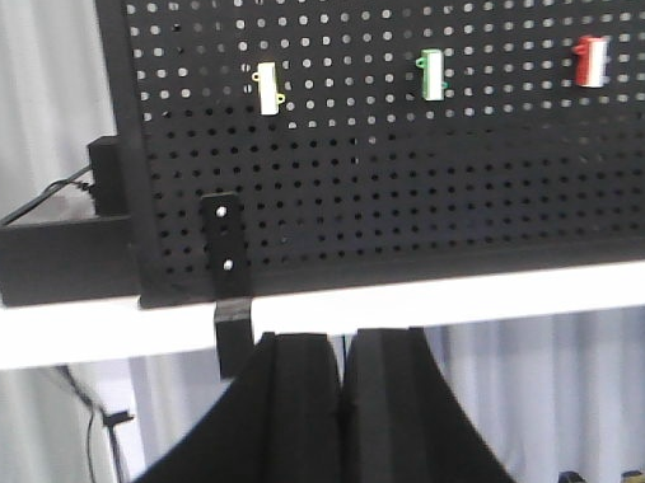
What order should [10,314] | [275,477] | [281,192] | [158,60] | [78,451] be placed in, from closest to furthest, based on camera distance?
[275,477] → [158,60] → [281,192] → [10,314] → [78,451]

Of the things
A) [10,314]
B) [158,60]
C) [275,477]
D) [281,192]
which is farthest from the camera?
[10,314]

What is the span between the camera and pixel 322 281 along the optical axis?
1.768ft

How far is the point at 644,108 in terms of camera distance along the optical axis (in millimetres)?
508

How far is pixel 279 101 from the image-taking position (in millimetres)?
488

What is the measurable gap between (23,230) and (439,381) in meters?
0.519

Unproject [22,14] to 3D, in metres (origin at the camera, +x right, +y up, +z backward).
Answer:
(-0.539, 0.409, -1.135)

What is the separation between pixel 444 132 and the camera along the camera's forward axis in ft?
1.652

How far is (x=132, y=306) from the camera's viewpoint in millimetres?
545

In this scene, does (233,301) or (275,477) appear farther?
(233,301)

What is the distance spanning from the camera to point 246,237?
1.719 feet

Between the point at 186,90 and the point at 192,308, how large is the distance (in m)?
0.179

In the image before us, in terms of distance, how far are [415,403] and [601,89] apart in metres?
0.484

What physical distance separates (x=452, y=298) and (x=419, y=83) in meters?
0.181

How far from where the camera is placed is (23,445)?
134.0cm

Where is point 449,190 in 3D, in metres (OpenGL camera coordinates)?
(0.107, 0.043, -0.522)

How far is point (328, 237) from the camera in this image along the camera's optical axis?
0.527 metres

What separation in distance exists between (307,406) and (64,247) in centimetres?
50.4

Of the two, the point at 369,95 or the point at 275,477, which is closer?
the point at 275,477

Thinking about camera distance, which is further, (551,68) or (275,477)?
(551,68)

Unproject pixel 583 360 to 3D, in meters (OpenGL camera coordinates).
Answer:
(0.572, -0.261, -1.383)

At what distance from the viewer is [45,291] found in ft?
1.831

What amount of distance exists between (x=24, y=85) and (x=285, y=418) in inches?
49.71
